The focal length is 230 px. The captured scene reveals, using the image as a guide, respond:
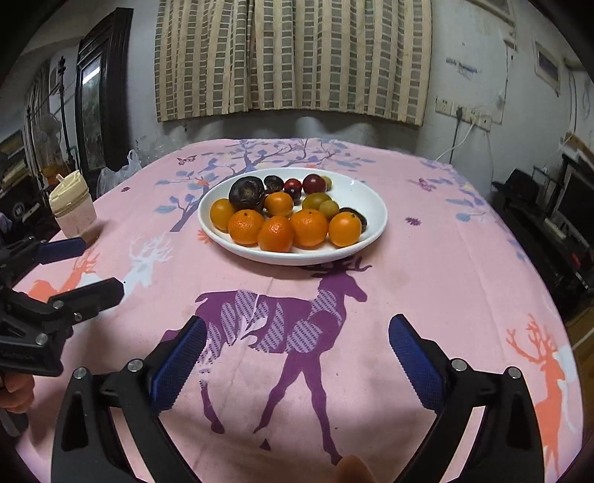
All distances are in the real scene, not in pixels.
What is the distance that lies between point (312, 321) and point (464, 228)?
0.977 feet

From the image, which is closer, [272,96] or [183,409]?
[183,409]

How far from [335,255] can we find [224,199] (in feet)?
0.52

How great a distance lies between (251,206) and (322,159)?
0.32m

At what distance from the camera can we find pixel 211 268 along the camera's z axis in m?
0.24

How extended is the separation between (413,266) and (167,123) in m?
1.53

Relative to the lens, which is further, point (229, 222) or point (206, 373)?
point (229, 222)

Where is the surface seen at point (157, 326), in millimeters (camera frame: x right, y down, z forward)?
(-134, 69, 179)

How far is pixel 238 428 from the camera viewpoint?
12.0cm

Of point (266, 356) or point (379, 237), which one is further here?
point (379, 237)

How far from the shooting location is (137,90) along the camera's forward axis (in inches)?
37.33

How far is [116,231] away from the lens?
0.972 ft

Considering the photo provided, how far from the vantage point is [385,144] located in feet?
3.20

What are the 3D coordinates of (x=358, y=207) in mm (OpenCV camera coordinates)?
(90, -69, 335)

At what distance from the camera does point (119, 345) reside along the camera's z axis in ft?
0.51

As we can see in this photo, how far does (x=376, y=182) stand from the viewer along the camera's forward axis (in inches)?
17.21

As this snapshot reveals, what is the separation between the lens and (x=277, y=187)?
1.164 feet
